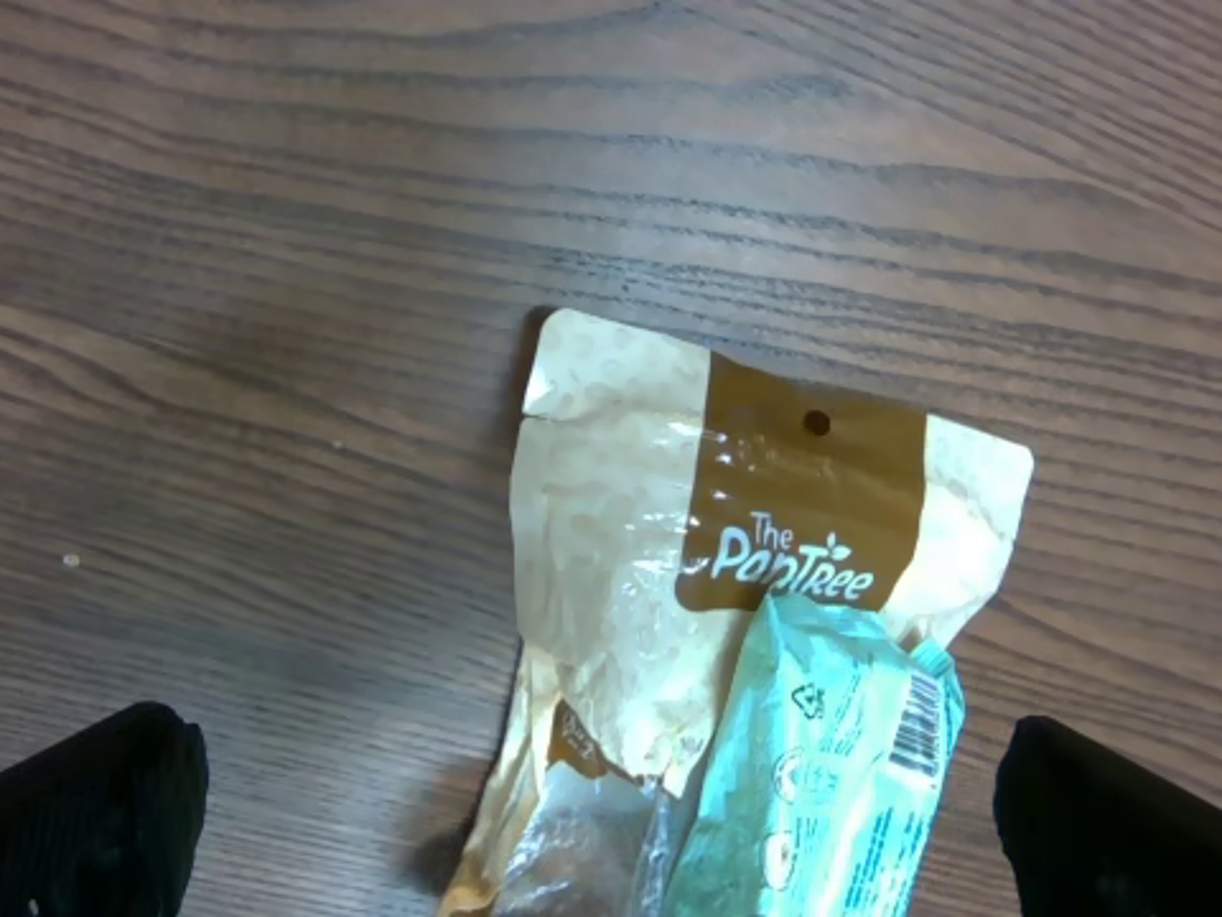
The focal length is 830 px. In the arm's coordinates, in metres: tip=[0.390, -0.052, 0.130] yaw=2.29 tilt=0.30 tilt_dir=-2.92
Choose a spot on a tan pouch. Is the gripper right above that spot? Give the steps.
Tan pouch: at (724, 482)
Spot straight below the gripper: (525, 516)
Gap right in the picture ≈ 0.048 m
Gap up in the picture ≈ 0.007 m
Picture right, in the arm's axes = (cos(yaw), sin(yaw)) = (cos(2.29), sin(2.29)) = (-0.659, 0.752)
Picture up, in the arm's axes = (-sin(yaw), cos(yaw)) = (-0.752, -0.659)
Move = gap right × picture right + gap up × picture up = 0.048 × (-0.659, 0.752) + 0.007 × (-0.752, -0.659) = (-0.037, 0.031) m
New position = tip + move = (0.390, -0.052) + (-0.037, 0.031) = (0.353, -0.021) m
Distance to move = √((-0.037)² + 0.031²) = 0.048 m
Lined up (within 0.02 m)? 0.048 ≥ 0.02, so no
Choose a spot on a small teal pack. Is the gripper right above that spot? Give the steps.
Small teal pack: at (841, 722)
Spot straight below the gripper: (525, 516)
Gap right in the picture ≈ 0.075 m
Gap up in the picture ≈ -0.050 m
Picture right, in the arm's axes = (cos(yaw), sin(yaw)) = (cos(2.29), sin(2.29)) = (-0.659, 0.752)
Picture up, in the arm's axes = (-sin(yaw), cos(yaw)) = (-0.752, -0.659)
Move = gap right × picture right + gap up × picture up = 0.075 × (-0.659, 0.752) + (-0.050) × (-0.752, -0.659) = (-0.012, 0.089) m
New position = tip + move = (0.390, -0.052) + (-0.012, 0.089) = (0.378, 0.037) m
Distance to move = √((-0.012)² + 0.089²) = 0.090 m
Lined up (within 0.02 m)? 0.090 ≥ 0.02, so no
